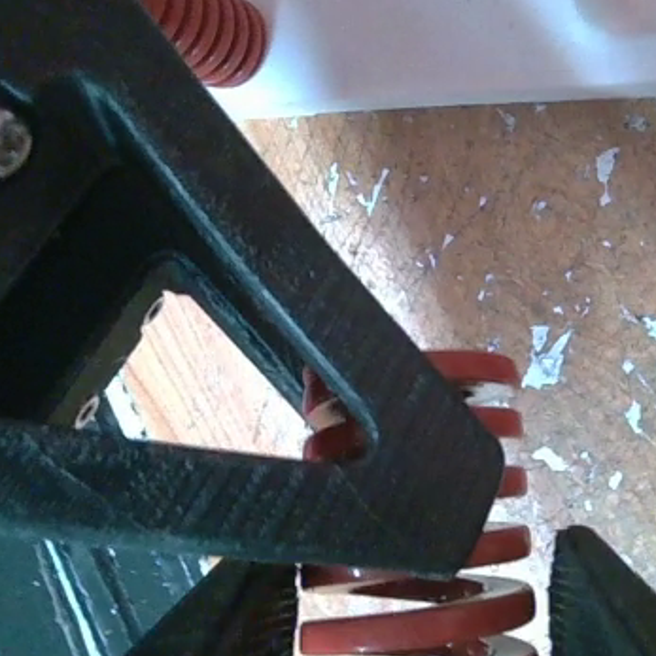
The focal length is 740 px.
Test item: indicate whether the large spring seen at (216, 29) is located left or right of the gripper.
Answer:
left
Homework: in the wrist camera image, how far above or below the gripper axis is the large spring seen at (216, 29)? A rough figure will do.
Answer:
up: 5 centimetres
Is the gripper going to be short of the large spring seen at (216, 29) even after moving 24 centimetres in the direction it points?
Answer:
no
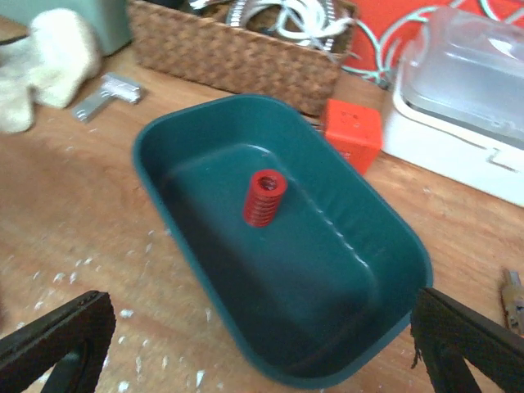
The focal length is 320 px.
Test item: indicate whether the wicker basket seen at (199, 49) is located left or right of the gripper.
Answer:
left
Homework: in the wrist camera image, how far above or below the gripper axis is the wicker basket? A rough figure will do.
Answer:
up: 6 centimetres
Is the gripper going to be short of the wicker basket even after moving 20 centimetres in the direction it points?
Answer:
yes
